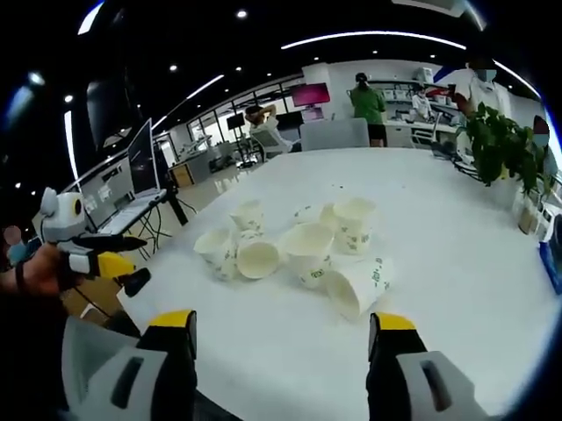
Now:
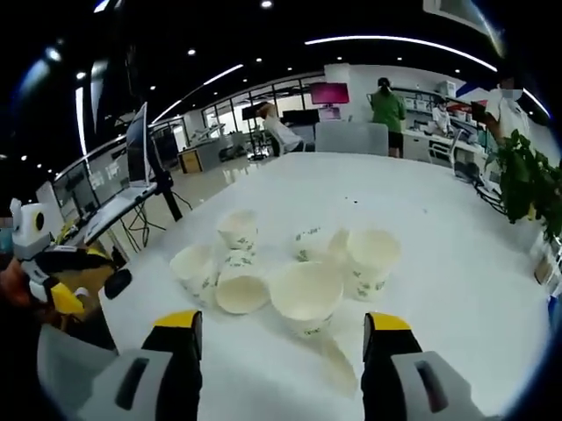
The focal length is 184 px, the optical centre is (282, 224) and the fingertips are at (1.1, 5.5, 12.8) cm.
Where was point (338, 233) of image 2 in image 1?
[326, 206]
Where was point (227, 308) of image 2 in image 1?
[247, 273]
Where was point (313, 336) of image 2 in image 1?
[320, 280]
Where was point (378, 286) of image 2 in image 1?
[363, 239]
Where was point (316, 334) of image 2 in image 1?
[321, 277]
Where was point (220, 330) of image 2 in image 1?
[242, 294]
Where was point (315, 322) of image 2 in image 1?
[318, 258]
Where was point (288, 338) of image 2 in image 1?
[299, 289]
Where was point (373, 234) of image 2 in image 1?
[354, 201]
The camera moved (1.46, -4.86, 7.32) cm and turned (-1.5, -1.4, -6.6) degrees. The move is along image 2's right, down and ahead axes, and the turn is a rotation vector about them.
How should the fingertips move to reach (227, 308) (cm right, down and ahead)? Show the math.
Same point in image 1: (247, 273)
Lens distortion: too large to triangulate
Depth by eye ~ 23.4 cm
Right of the camera ~ -7.7 cm
Down from the camera ~ 12.0 cm
From the fingertips = (right, down, depth) - fingertips = (-7.7, 12.0, 23.4) - (1.1, 5.5, 12.8) = (-8.8, 6.5, 10.6) cm
If I closed now, would that point be between the fingertips? no
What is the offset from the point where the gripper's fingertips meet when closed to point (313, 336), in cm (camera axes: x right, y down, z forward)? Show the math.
Same point in image 1: (320, 280)
Lens distortion: too large to triangulate
Depth by eye ~ 19.6 cm
Right of the camera ~ 3.9 cm
Down from the camera ~ 14.0 cm
From the fingertips = (right, down, depth) - fingertips = (3.9, 14.0, 19.6) - (1.1, 5.5, 12.8) = (2.8, 8.5, 6.8) cm
If I closed now, would that point be between the fingertips? no
